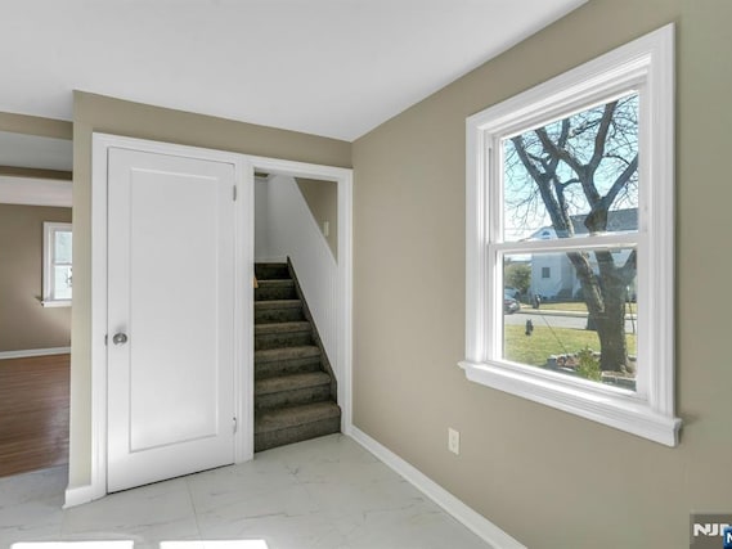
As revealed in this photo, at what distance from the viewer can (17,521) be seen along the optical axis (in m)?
2.14

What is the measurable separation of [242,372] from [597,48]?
8.71 ft

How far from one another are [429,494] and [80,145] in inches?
113

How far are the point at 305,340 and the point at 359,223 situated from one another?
1403mm

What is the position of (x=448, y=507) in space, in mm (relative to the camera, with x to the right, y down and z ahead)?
(452, 1283, 2265)

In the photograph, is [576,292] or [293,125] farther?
[293,125]

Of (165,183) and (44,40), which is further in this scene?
(165,183)

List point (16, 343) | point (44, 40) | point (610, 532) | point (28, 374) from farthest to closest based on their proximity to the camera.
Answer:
point (16, 343) → point (28, 374) → point (44, 40) → point (610, 532)

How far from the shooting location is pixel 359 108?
263 centimetres

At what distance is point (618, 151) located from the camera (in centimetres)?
160

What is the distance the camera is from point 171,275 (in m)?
2.60

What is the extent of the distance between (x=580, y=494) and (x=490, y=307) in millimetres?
867

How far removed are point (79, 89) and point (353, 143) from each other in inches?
71.1

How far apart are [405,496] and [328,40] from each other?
245 centimetres

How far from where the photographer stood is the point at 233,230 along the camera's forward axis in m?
2.80

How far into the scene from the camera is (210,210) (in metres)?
2.72

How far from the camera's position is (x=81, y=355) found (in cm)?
236

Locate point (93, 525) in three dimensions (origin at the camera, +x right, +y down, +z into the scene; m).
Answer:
(-1.42, 1.30, 2.11)

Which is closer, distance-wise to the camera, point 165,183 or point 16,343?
point 165,183

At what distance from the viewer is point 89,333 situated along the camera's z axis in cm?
237

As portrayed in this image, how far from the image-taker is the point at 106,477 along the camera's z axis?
240 centimetres

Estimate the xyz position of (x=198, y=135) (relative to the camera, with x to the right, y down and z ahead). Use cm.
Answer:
(-111, -92, 270)

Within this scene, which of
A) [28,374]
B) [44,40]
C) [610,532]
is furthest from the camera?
[28,374]
